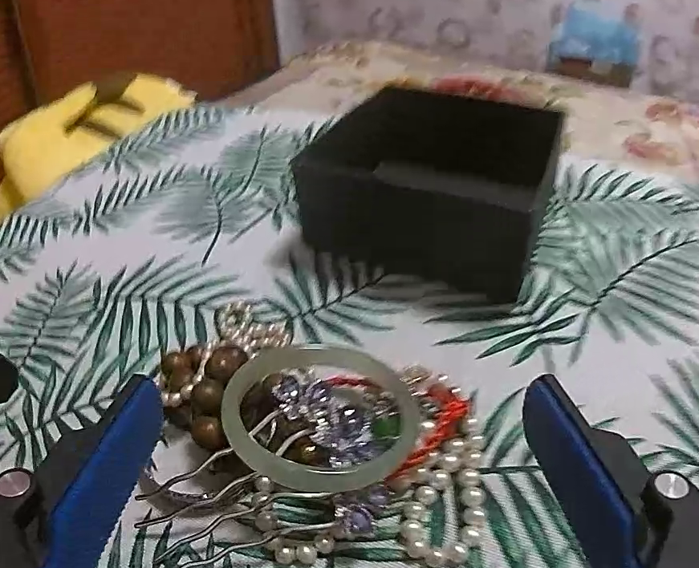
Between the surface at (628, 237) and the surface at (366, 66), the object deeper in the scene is the surface at (366, 66).
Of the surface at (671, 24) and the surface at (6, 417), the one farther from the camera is the surface at (671, 24).
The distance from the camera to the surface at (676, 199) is 29.0 centimetres.
